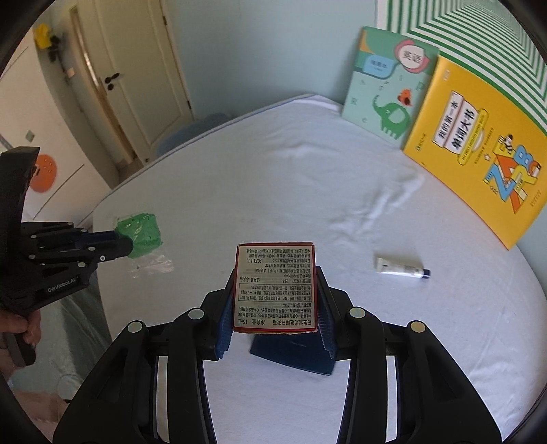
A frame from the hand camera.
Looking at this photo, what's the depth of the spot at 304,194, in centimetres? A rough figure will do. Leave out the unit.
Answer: 32
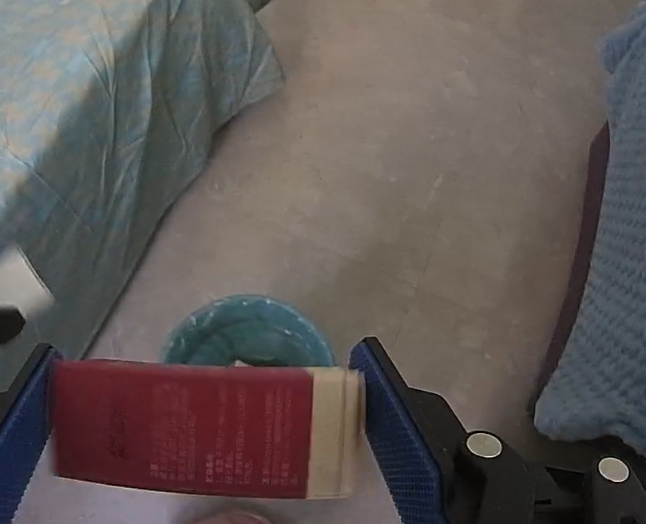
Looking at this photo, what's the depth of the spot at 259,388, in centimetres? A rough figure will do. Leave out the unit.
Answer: 10
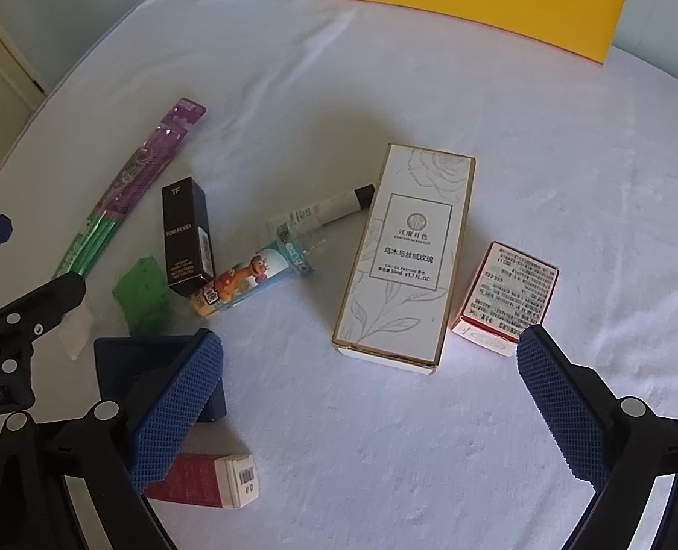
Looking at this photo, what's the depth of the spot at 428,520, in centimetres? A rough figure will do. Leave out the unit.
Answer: 17
